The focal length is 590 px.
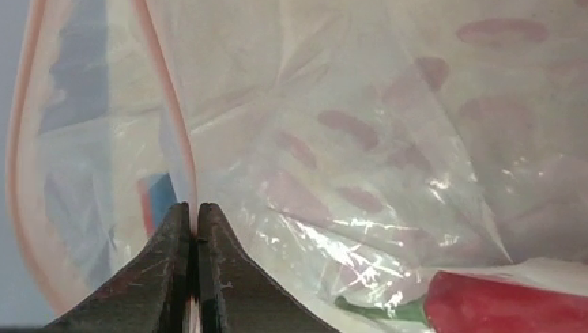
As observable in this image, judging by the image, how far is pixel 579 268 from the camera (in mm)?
318

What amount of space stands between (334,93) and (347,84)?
0.045 ft

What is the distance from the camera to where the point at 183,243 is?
0.111 metres

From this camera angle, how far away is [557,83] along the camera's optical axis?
1.034ft

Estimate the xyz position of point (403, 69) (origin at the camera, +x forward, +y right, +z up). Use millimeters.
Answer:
(387, 68, 62)

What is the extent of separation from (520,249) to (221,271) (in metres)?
0.280

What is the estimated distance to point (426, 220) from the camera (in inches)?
15.30

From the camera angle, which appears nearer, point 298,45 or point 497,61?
point 497,61

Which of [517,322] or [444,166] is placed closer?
[517,322]

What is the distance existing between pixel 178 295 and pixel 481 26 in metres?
0.293

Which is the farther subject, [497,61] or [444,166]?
[444,166]

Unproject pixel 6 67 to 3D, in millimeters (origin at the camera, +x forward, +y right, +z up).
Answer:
(669, -349, 120)

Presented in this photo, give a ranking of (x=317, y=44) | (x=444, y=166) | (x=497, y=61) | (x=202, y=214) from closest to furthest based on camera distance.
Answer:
(x=202, y=214), (x=497, y=61), (x=444, y=166), (x=317, y=44)

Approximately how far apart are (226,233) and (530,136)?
252 millimetres

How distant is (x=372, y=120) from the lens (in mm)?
411

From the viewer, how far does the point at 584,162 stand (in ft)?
1.021

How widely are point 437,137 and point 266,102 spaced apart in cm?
15.7

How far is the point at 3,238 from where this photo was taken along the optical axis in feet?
2.273

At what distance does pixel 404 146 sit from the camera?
15.48 inches

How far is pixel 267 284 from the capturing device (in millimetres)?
95

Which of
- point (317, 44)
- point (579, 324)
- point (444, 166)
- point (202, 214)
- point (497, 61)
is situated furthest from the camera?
point (317, 44)

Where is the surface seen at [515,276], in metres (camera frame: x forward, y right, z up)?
(0.327, 0.113, -0.057)

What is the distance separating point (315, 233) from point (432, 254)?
10.1cm
